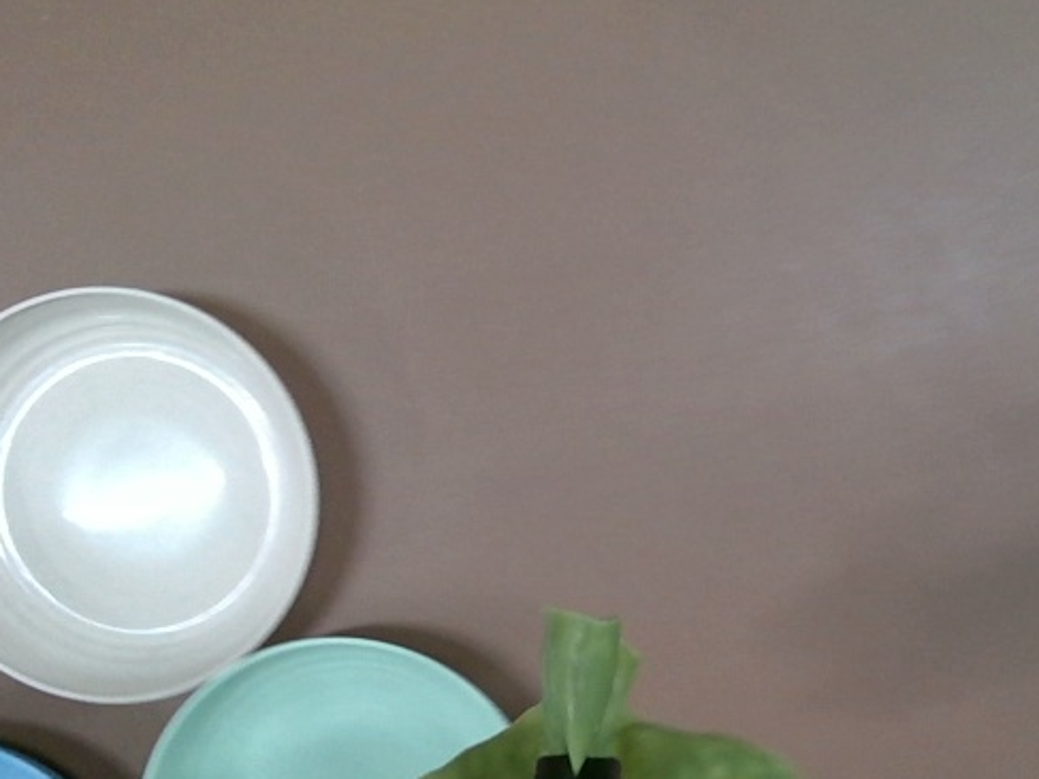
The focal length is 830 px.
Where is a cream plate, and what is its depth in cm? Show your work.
Position in the image: (131, 487)
Endpoints: (131, 291), (131, 701)
Size in the image = 701 - 291 = 410 px
Actual size ~ 19.1 cm
Depth = focal length * actual size / size in the image = 830 * 19.1 / 410 = 38.7 cm
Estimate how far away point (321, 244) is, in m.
0.393
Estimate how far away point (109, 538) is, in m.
0.396
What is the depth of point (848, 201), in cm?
39.4
